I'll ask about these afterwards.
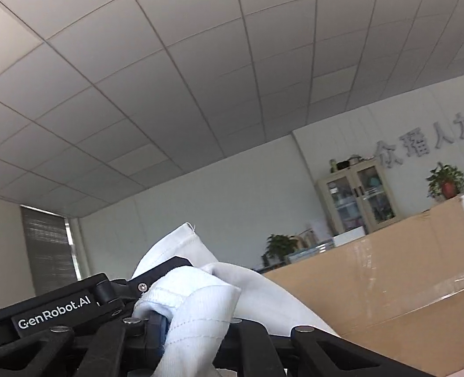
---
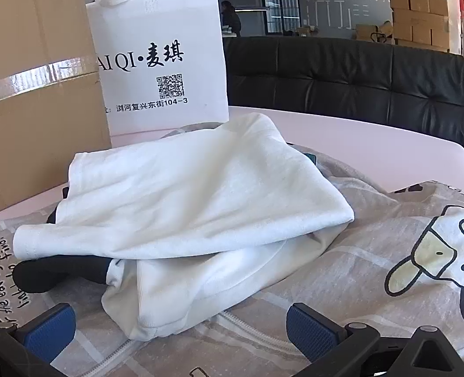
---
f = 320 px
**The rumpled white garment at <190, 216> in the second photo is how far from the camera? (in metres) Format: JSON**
{"estimate_m": 0.23}

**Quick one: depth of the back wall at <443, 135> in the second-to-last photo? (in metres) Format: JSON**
{"estimate_m": 3.89}

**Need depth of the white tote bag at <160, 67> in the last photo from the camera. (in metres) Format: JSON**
{"estimate_m": 0.51}

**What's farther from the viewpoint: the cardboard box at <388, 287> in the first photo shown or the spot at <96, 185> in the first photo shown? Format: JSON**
{"estimate": "spot at <96, 185> in the first photo shown"}

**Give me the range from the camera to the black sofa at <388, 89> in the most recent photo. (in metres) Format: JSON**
{"estimate_m": 1.23}

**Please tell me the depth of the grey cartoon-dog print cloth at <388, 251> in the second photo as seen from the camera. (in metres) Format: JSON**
{"estimate_m": 0.18}

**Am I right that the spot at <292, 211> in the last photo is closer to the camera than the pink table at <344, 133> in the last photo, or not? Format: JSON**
{"estimate": true}

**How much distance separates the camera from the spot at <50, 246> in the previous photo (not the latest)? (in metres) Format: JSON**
{"estimate_m": 3.69}

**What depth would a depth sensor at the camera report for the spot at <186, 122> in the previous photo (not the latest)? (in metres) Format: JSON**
{"estimate_m": 3.22}

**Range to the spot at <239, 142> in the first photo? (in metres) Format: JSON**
{"estimate_m": 4.12}

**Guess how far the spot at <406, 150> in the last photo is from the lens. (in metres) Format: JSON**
{"estimate_m": 0.47}

